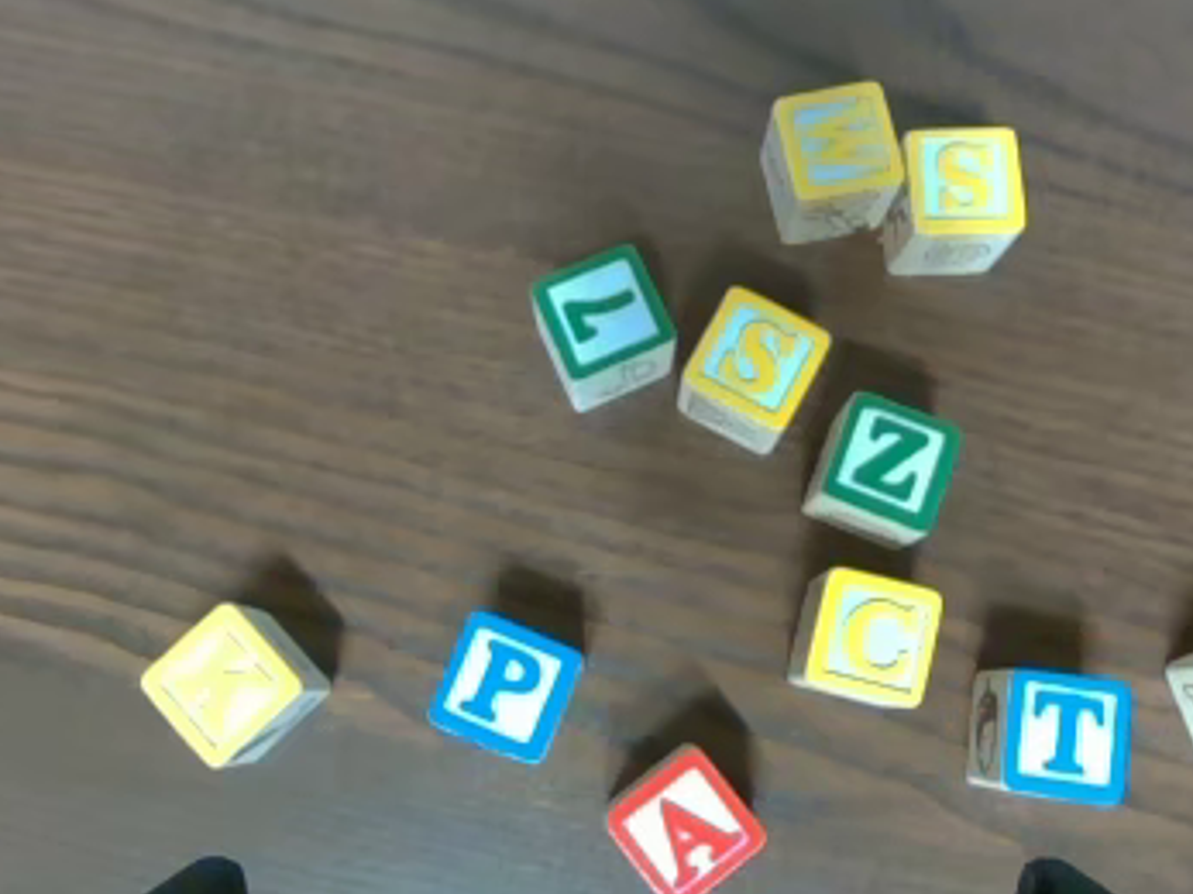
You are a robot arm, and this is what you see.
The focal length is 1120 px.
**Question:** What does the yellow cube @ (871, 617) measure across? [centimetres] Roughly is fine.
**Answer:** It's about 3 cm across.

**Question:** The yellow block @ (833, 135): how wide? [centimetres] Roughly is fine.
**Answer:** That'd be about 3 cm.

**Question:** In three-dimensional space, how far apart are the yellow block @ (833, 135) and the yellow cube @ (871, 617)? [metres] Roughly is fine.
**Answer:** Approximately 0.13 m.

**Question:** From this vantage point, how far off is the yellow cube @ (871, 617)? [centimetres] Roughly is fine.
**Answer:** Around 28 cm.

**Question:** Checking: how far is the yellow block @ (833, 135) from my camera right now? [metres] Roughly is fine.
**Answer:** About 0.30 m from the camera.

